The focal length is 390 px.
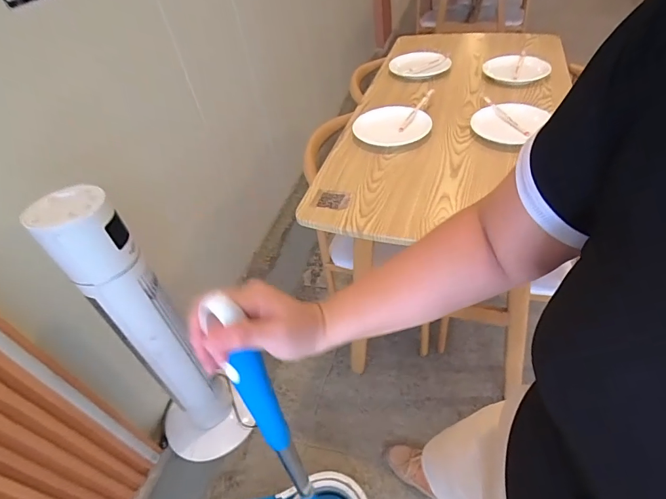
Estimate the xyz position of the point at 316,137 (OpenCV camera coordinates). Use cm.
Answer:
(-3.6, -29.4, 104.9)

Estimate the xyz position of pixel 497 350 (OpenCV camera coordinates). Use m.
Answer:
(0.560, 0.341, 1.282)

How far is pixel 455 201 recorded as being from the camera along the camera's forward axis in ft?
2.489

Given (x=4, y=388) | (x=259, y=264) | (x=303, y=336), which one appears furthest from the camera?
(x=259, y=264)

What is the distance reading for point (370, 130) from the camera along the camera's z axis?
3.126 ft

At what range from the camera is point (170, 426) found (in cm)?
123.2

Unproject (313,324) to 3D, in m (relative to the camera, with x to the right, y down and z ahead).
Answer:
(-0.015, 0.064, 0.342)

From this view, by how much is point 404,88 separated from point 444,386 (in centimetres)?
97.1

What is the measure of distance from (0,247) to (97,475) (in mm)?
645

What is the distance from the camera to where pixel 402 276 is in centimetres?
36.4

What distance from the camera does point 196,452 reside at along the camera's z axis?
1.195 meters

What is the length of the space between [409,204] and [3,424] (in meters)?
0.870

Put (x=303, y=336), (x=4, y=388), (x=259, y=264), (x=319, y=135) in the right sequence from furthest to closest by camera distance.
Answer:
1. (x=259, y=264)
2. (x=319, y=135)
3. (x=4, y=388)
4. (x=303, y=336)

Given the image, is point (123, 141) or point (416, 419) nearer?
point (416, 419)

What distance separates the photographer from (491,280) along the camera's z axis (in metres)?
0.352

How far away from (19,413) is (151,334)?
25.6 centimetres

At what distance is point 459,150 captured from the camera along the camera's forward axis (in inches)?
34.83

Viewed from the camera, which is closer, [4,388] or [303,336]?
[303,336]

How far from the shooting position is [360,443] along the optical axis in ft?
3.819

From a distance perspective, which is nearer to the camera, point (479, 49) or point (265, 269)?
point (479, 49)

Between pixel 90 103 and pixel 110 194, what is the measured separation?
0.390 m

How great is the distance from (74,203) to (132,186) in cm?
126.5

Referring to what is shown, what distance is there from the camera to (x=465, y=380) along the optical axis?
1287mm
